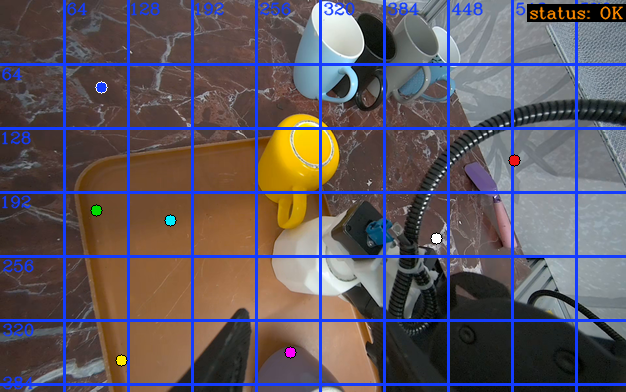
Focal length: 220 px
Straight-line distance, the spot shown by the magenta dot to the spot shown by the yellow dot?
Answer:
The distance is about 0.163 m.
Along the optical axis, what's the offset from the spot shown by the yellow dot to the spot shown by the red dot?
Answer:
Just about 0.382 m.
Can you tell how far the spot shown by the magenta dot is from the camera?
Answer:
The depth is 0.254 m.
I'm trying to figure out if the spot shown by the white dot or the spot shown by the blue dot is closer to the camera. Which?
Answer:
The spot shown by the blue dot is nearer.
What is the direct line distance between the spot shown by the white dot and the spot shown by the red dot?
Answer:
~0.376 m
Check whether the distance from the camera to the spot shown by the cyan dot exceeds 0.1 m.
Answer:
Yes
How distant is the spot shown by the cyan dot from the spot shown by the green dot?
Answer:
Around 0.065 m.
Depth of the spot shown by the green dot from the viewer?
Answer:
Maybe 0.224 m.
